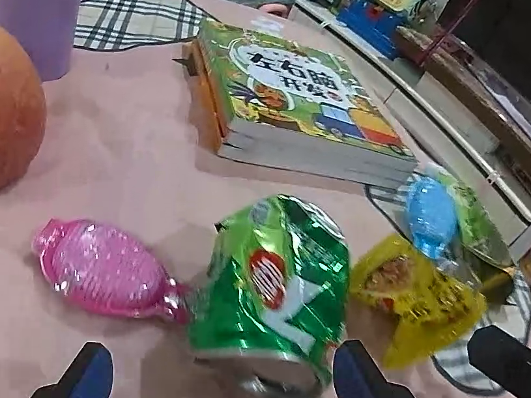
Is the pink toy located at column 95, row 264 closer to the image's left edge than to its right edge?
yes
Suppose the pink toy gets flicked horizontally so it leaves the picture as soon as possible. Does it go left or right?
left
